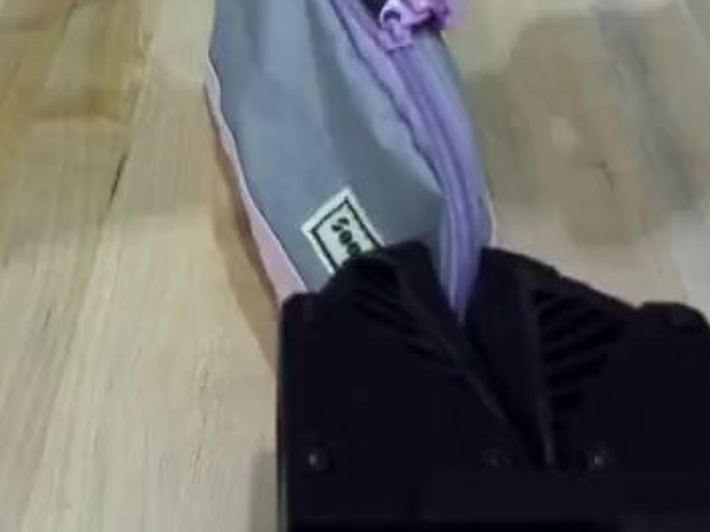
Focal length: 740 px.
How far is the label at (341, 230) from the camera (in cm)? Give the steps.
True size ≈ 1.8 cm
Edges: (314, 248), (365, 215)
Apparent size = sqrt((365 - 314)^2 + (248 - 215)^2) = 61 px
Depth = focal length * true size / apparent size = 740 * 1.8 / 61 = 21.8 cm
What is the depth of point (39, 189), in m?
0.309
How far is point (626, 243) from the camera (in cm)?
29.6
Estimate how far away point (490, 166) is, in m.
0.321
